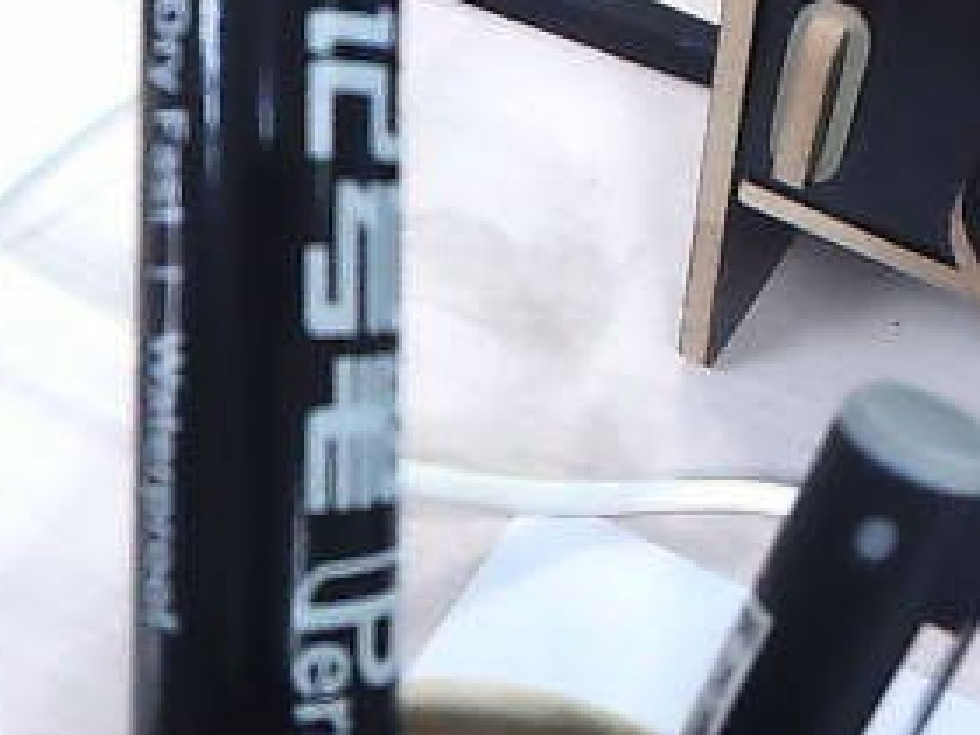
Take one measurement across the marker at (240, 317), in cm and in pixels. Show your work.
Actual size: about 1.5 cm
Edges: (143, 315), (398, 321)
Size in pixels = sqrt((398 - 143)^2 + (321 - 315)^2) = 255 px
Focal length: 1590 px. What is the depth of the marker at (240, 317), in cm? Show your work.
Distance from the camera = focal length * actual size / size in pixels = 1590 * 1.5 / 255 = 9.4 cm
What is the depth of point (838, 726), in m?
0.11
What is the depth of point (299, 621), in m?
0.09
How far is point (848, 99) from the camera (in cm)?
20.5
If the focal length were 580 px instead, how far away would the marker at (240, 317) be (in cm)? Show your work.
Distance from the camera = focal length * actual size / size in pixels = 580 * 1.5 / 255 = 3.4 cm
